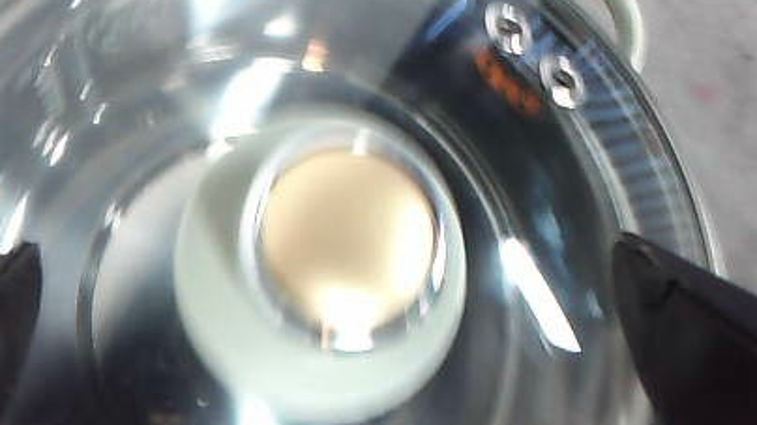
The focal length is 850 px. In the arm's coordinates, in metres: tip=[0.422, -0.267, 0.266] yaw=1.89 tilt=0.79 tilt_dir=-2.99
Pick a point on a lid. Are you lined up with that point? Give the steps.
Lid: pixel (321, 158)
Where the gripper would land if lowered straight down: (284, 357)
Error right in the image ~ 0.006 m
Error up in the image ~ 0.041 m
Image right, in the arm's axes = (cos(yaw), sin(yaw)) = (cos(1.89), sin(1.89)) = (-0.314, 0.949)
Image up, in the arm's axes = (-sin(yaw), cos(yaw)) = (-0.949, -0.314)
Move = error right * image right + error up * image up = 0.006 * (-0.314, 0.949) + 0.041 * (-0.949, -0.314) = (-0.041, -0.007) m
New position = tip + move = (0.422, -0.267) + (-0.041, -0.007) = (0.381, -0.274) m
Length of the move = sqrt((-0.041)**2 + (-0.007)**2) = 0.042 m
Lined up (within 0.02 m)? 0.042 >= 0.02, so no
